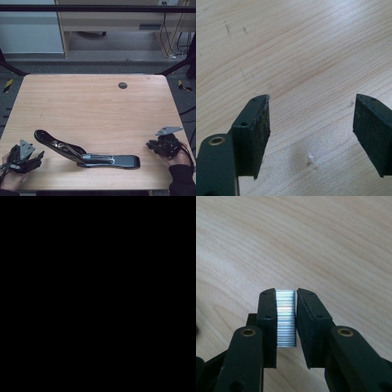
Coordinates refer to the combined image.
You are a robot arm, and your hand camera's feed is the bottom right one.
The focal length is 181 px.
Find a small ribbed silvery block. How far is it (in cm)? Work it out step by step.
Pixel: (285, 317)
Endpoints: (285, 290), (286, 346)
Size in the image = sqrt((286 - 285)^2 + (346 - 290)^2) = 56 px
Actual size: about 3.2 cm
Depth = focal length * actual size / size in the image = 181 * 3.2 / 56 = 10.3 cm
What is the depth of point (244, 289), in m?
0.146
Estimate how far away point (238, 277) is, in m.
0.150
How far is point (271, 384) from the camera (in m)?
0.120
